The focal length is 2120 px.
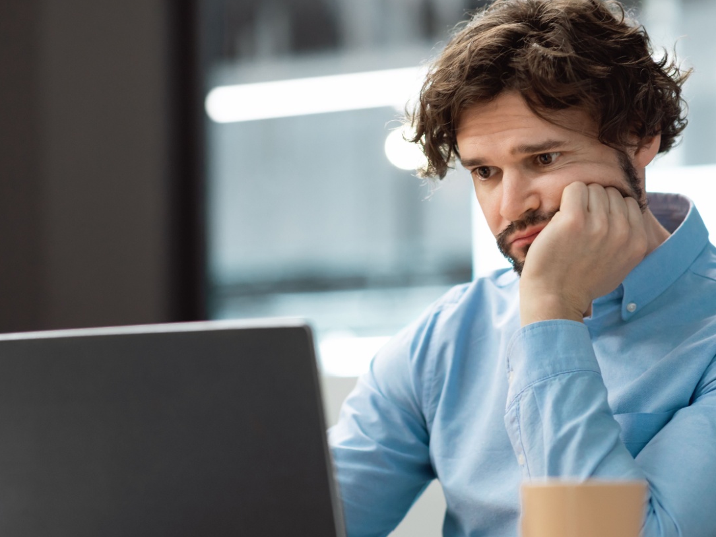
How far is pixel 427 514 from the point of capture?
11.1 ft

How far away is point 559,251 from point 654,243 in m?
0.44

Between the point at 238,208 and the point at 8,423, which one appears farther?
the point at 238,208

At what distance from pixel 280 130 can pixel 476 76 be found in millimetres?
4535

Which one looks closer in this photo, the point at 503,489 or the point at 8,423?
the point at 8,423

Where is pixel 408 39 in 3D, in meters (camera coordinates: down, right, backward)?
(-0.78, 0.17, -7.19)

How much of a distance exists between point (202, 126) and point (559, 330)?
348 centimetres

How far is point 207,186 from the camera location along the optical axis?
561 centimetres

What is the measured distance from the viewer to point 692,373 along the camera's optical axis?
241 cm

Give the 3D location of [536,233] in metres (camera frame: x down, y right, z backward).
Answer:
(-0.04, 0.22, -2.67)

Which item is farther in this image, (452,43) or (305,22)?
(305,22)

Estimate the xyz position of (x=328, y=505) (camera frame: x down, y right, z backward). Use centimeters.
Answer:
(16, -2, -144)

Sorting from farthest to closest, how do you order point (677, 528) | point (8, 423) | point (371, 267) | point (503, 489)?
point (371, 267)
point (503, 489)
point (677, 528)
point (8, 423)

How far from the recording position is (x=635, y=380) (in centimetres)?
248

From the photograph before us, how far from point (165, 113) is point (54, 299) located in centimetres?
80

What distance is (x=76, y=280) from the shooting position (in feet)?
15.8

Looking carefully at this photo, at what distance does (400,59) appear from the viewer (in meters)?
7.18

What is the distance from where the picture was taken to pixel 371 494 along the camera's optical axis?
2.87 metres

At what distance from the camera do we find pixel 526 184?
268 cm

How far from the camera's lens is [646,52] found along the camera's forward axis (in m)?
3.01

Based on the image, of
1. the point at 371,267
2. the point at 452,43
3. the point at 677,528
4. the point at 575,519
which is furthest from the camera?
the point at 371,267

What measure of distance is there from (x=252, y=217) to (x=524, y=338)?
16.4ft

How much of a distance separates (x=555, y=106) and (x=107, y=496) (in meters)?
1.29
